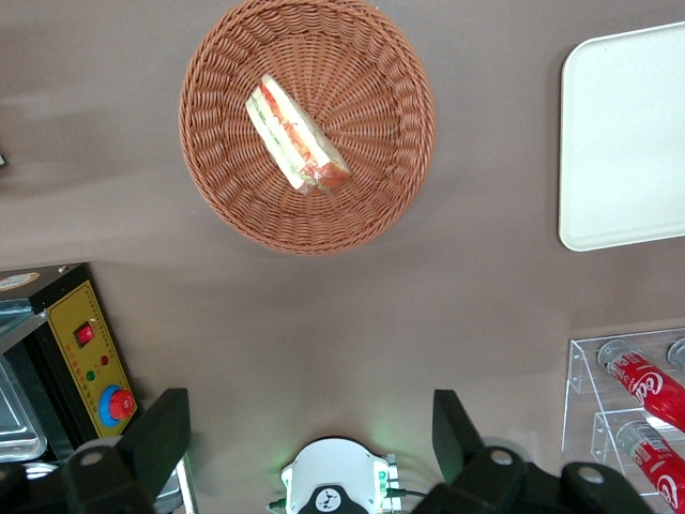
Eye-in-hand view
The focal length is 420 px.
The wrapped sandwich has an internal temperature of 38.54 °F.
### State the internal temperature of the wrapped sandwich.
38.54 °F

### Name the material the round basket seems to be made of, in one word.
Wicker

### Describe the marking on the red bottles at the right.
White cursive lettering

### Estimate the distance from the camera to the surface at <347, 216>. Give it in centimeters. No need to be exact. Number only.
54

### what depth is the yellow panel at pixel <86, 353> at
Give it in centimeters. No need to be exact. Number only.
56

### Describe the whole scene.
A greyish-brown surface is seen from above, with a wrapped sandwich in a round woven basket and an empty pale tray to the right. A black machine with a yellow control panel sits at the left, and red bottles lie in a clear rack at the lower right. Dark gripper fingers and a white rounded device appear along the bottom edge.

